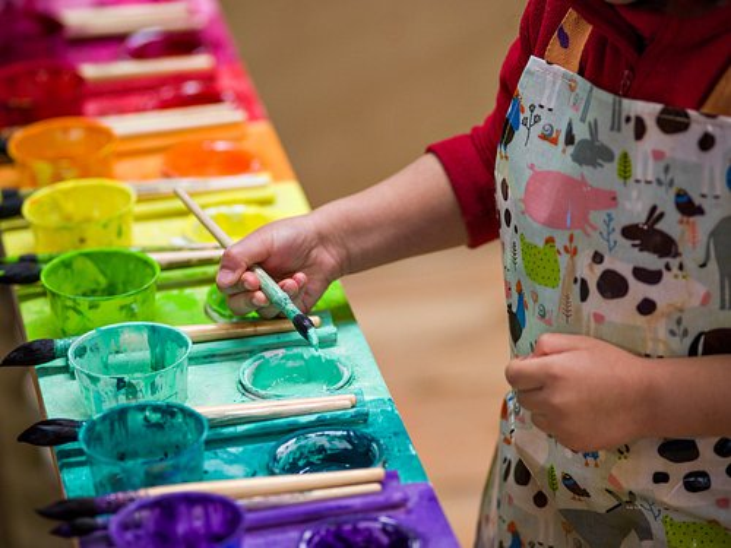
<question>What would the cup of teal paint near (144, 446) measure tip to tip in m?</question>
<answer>approximately 0.068 meters</answer>
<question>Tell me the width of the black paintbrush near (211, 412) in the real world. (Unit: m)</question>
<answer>approximately 0.012 meters</answer>
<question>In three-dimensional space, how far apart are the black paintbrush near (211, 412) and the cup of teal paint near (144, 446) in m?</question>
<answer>approximately 0.052 meters</answer>
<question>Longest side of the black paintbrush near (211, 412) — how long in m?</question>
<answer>approximately 0.200 meters</answer>
